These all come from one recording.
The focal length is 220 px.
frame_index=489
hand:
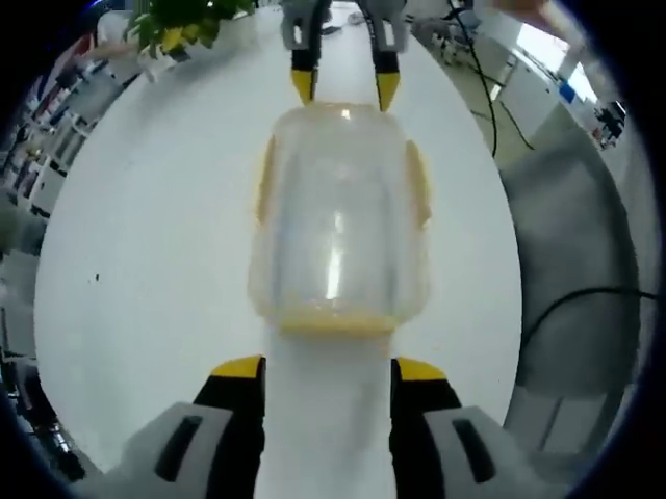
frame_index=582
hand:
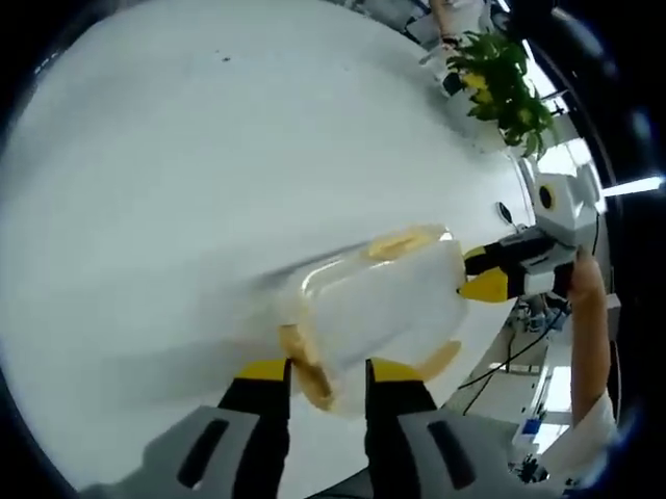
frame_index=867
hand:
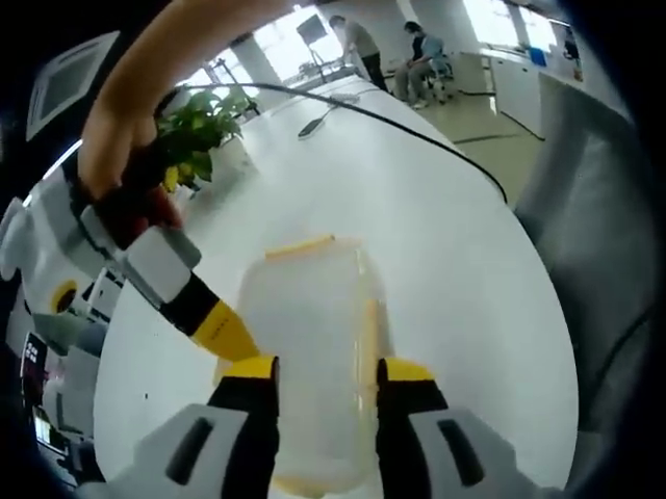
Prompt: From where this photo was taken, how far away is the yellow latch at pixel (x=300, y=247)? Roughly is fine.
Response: 11 inches

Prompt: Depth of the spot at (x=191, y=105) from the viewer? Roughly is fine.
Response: 15 inches

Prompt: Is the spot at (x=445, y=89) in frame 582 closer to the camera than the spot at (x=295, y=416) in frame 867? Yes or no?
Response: no

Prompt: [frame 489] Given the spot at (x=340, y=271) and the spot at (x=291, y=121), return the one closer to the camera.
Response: the spot at (x=340, y=271)

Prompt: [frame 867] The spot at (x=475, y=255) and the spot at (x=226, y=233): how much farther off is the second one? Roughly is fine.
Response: 9 inches

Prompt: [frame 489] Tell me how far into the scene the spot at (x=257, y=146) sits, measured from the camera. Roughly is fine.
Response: 9 inches

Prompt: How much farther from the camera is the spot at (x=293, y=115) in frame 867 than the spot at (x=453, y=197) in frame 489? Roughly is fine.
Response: 24 inches

